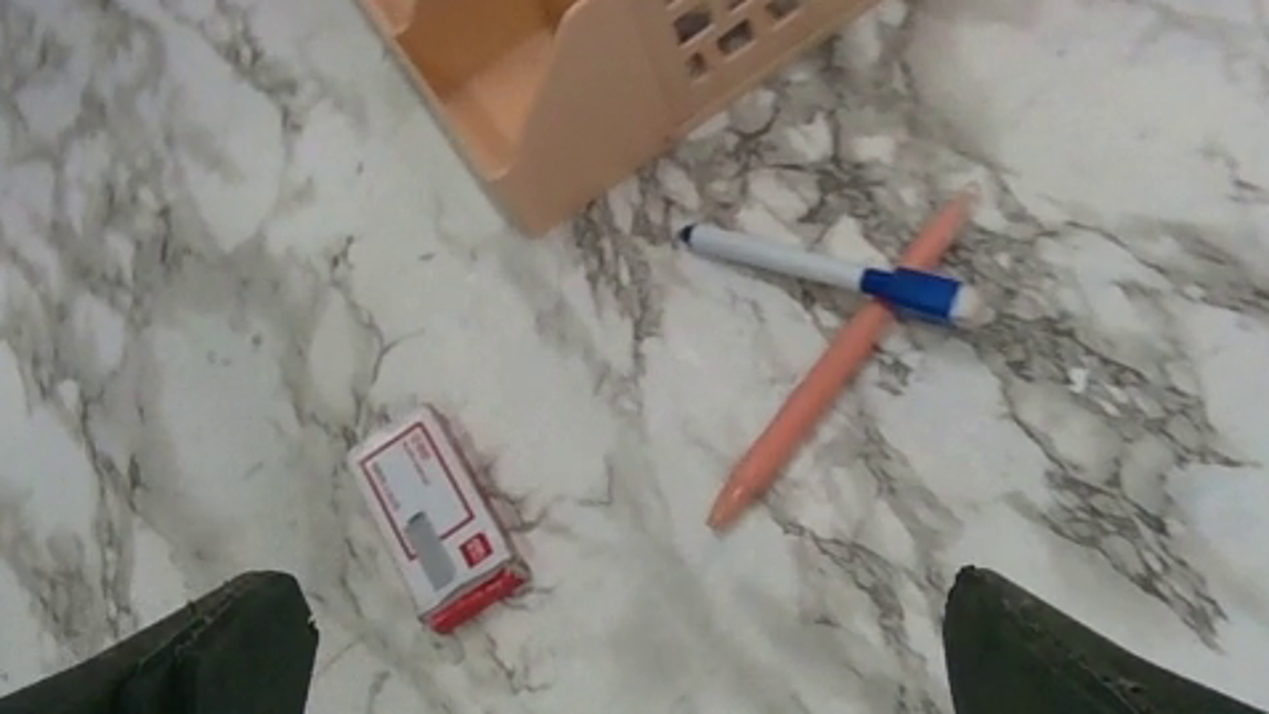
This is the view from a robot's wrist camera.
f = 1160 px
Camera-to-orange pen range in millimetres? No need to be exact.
381mm
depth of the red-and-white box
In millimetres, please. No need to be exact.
382mm
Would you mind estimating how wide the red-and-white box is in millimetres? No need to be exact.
36mm
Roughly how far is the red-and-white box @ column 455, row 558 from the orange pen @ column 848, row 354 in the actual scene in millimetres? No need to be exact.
146mm
